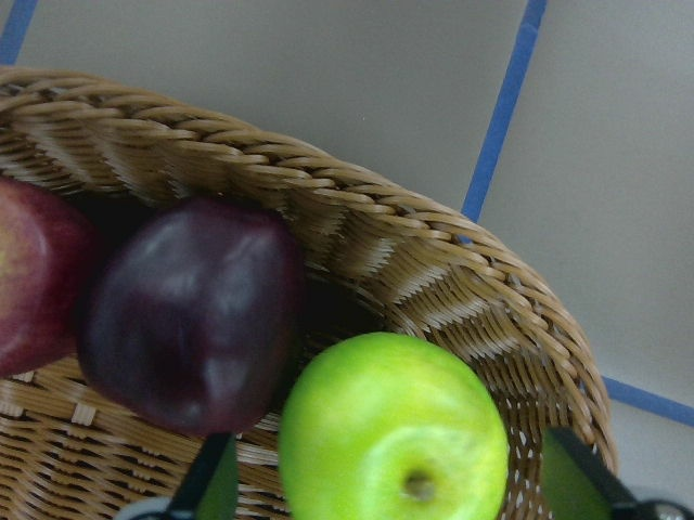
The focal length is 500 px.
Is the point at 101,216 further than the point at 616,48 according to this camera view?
No

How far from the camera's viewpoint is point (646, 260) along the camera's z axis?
268 millimetres

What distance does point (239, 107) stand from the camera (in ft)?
0.81

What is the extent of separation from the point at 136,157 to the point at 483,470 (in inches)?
6.64

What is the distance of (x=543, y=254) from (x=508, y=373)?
0.08m

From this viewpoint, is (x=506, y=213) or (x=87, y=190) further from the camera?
(x=506, y=213)

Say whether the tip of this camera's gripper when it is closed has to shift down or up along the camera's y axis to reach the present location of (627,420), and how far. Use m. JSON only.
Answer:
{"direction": "down", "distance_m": 0.028}

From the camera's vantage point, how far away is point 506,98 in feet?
0.85

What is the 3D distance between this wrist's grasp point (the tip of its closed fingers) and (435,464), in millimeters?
20

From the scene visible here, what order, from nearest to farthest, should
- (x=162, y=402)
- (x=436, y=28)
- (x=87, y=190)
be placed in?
1. (x=162, y=402)
2. (x=87, y=190)
3. (x=436, y=28)

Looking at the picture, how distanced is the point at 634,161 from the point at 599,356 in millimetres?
105

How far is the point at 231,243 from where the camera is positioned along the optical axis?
6.74 inches

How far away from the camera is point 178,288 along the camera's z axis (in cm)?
16.3

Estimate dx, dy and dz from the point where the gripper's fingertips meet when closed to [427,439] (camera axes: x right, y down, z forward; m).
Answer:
(0.014, 0.001, 0.005)

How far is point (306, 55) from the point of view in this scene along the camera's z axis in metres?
0.25

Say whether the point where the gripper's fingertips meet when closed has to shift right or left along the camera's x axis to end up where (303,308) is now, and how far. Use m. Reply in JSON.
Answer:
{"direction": "left", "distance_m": 0.029}

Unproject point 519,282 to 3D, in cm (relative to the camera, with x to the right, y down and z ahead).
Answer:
(6.4, 0.8, 18.9)

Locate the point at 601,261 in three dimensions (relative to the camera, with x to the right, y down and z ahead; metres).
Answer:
(0.134, 0.000, 0.266)

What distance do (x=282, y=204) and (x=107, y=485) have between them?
15.0 centimetres

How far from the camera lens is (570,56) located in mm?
262

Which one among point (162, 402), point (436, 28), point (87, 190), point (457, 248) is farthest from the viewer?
point (436, 28)

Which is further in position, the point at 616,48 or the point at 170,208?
the point at 616,48

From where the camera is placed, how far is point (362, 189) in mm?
181

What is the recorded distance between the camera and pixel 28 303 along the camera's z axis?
0.17m

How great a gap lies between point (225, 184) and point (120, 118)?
1.65 inches

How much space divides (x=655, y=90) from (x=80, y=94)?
0.27 metres

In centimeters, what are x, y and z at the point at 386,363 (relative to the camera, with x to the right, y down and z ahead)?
(1.3, 3.6, 17.6)
